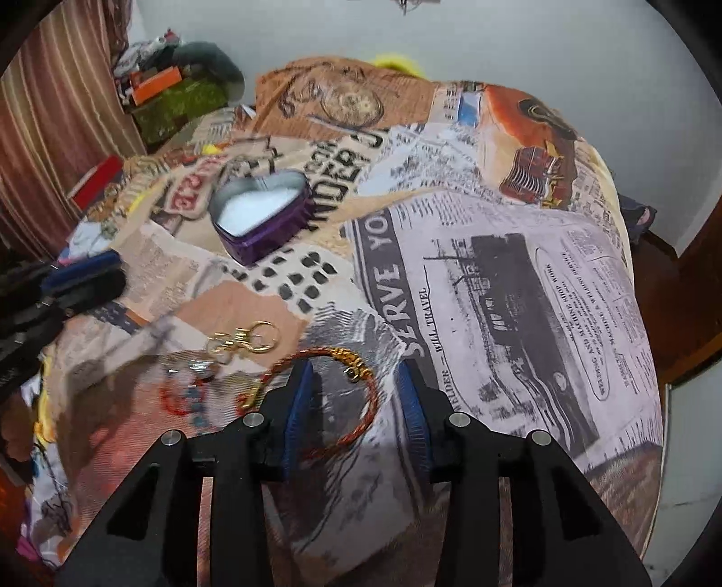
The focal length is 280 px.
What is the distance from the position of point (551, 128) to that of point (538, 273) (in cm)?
44.3

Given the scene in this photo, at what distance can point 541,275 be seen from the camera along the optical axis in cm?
18.1

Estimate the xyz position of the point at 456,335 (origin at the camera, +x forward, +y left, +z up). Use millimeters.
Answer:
(152, -60, -21)

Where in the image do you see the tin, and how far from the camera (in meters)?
(264, 221), 0.211 meters

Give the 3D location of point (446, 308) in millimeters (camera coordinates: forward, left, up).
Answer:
(160, -56, -6)

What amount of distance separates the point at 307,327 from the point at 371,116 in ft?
1.63

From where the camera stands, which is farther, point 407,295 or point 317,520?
point 407,295

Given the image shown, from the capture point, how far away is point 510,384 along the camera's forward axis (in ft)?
0.44

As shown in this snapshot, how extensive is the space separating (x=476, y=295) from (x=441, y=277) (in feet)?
0.09

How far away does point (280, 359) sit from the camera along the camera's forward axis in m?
0.14

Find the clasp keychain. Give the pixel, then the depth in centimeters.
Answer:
(246, 339), 14.6 centimeters

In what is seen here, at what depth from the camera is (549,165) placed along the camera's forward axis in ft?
1.13

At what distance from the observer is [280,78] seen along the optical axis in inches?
17.63

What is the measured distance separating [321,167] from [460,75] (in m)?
1.16

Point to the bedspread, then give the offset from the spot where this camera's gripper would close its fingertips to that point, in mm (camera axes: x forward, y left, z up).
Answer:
[519, 294], offset (43, -118, 39)

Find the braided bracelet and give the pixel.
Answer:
(334, 384)

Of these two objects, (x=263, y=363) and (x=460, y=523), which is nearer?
(x=460, y=523)

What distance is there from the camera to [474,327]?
6.11 inches

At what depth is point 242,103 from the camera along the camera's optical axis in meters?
1.34

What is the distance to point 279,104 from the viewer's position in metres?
0.45

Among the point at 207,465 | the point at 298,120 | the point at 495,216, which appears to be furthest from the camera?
the point at 298,120
